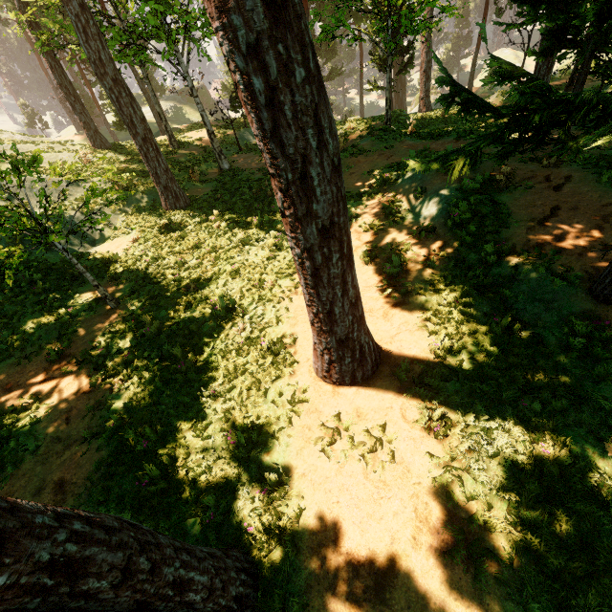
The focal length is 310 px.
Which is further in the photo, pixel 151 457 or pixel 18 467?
pixel 18 467

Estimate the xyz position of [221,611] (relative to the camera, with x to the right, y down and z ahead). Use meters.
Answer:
(-0.98, 3.52, 3.53)

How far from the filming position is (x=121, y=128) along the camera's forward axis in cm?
3222

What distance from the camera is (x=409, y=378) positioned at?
5805 mm

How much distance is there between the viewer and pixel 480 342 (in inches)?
235

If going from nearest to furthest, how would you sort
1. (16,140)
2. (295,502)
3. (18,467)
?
1. (295,502)
2. (18,467)
3. (16,140)

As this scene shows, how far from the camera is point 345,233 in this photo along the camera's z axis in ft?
13.8

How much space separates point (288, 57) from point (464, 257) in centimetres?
663

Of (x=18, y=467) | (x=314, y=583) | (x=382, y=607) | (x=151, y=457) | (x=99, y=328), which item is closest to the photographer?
(x=382, y=607)

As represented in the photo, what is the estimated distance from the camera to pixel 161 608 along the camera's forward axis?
2764 mm

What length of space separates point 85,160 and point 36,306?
14533 millimetres

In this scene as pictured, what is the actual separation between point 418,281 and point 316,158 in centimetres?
525

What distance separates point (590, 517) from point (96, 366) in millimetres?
10375

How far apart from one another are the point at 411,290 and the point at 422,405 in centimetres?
318

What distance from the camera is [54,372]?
8.51 metres

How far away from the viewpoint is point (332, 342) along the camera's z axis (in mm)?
5387

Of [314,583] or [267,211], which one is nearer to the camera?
[314,583]

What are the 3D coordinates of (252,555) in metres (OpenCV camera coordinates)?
(-0.77, 3.60, 4.42)

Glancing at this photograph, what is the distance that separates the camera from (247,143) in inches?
976

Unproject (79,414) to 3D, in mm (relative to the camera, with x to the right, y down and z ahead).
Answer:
(-5352, 2569, 7242)

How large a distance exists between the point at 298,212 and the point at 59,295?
1139 cm

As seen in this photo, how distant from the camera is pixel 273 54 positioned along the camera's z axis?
2.77 m

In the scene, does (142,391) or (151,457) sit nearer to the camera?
(151,457)
